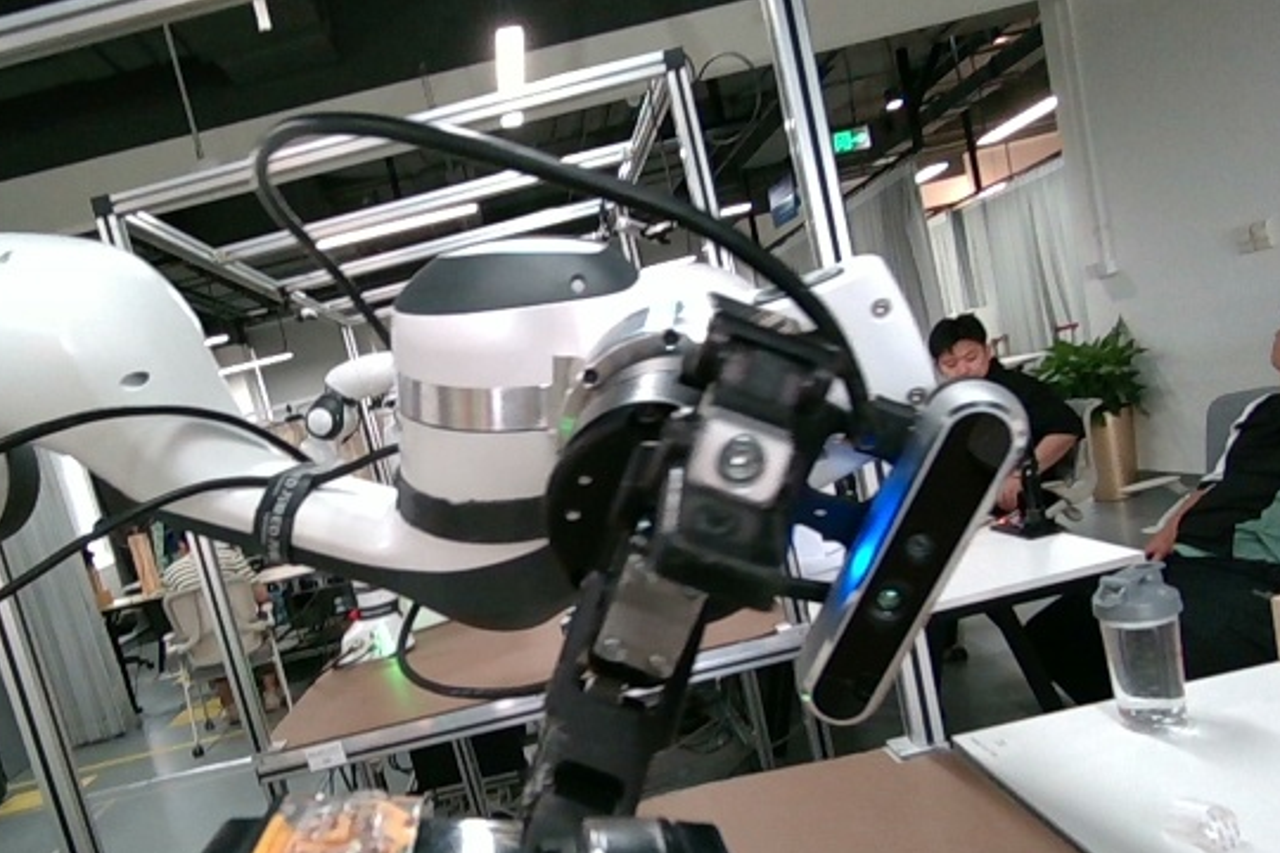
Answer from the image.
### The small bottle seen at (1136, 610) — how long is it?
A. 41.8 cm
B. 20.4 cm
B.

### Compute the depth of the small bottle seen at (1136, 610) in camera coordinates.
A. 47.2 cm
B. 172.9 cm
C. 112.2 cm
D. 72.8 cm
C.

